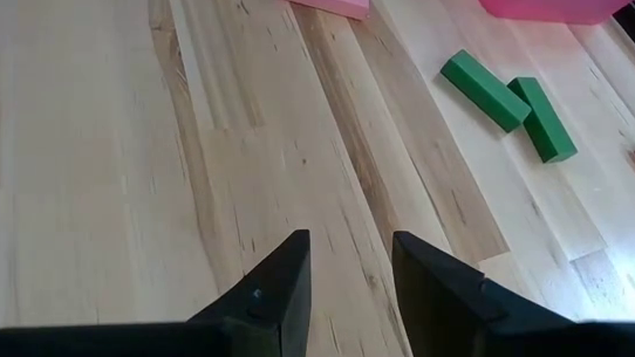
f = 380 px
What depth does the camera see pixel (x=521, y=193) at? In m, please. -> 0.272
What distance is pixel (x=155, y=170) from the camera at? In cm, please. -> 20.5
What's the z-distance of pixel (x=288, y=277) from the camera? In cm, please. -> 7.6
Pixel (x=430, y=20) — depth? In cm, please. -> 33.8
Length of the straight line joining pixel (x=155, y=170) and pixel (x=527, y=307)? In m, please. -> 0.189
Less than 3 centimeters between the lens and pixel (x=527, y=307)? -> No.
